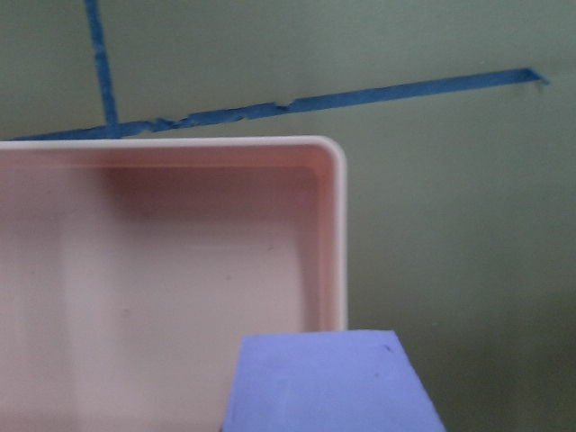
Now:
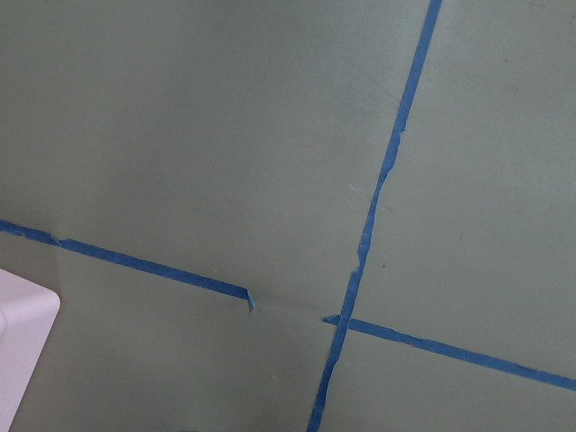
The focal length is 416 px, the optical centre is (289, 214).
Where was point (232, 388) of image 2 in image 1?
[553, 189]
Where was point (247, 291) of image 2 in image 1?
[530, 69]
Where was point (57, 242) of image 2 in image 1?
[285, 108]
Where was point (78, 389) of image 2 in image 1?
[377, 260]
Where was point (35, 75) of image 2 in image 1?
out of view
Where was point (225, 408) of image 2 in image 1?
[553, 214]
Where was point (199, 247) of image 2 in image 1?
[451, 44]
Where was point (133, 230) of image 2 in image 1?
[366, 57]
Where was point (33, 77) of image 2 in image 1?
out of view
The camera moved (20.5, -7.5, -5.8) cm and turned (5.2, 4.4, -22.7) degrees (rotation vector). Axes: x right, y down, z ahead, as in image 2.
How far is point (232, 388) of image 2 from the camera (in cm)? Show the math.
Match in image 1: (553, 189)
Lens distortion: small
With the camera's turn undone = (553, 189) rotated by (-5.2, -4.4, 22.7) degrees = (496, 320)
Parallax in x = 496 - 232 = 264 px
Pixels from centre = 496 - 289 = 207 px
Depth = (focal length * move right - pixels from centre * move ahead) / parallax = (416 * 20.5 - 207 * (-5.8)) / 264 = (8528 - (-1200.6)) / 264 = 9728.6 / 264 = 36.9 cm
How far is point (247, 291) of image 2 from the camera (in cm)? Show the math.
Match in image 1: (530, 69)
Lens distortion: small
With the camera's turn undone = (530, 69) rotated by (-5.2, -4.4, 22.7) degrees = (514, 205)
Parallax in x = 514 - 247 = 267 px
Pixels from centre = 514 - 289 = 225 px
Depth = (focal length * move right - pixels from centre * move ahead) / parallax = (416 * 20.5 - 225 * (-5.8)) / 267 = (8528 - (-1305)) / 267 = 9833 / 267 = 36.8 cm
